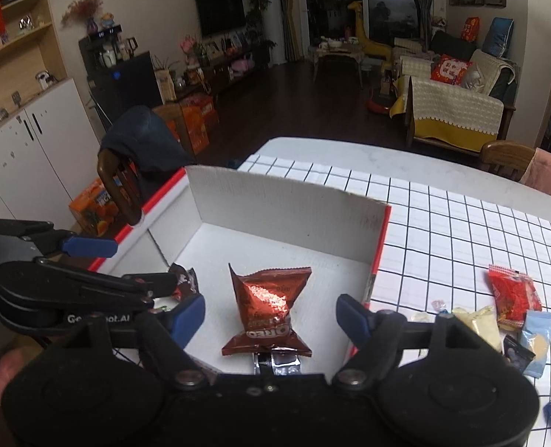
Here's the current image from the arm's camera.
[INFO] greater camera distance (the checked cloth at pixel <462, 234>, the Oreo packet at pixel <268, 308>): checked cloth
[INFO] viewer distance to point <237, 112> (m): 2.648
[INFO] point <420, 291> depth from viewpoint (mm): 312
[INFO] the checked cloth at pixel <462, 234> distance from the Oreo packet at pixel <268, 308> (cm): 34.0
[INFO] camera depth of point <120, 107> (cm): 166.1
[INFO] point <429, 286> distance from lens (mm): 315
